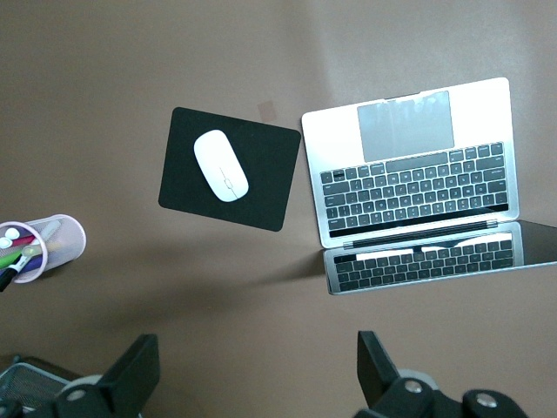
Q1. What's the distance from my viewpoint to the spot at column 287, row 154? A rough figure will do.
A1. 21 in, roughly.

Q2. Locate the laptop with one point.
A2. column 419, row 174

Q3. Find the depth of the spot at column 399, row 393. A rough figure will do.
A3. 4 in from the camera.

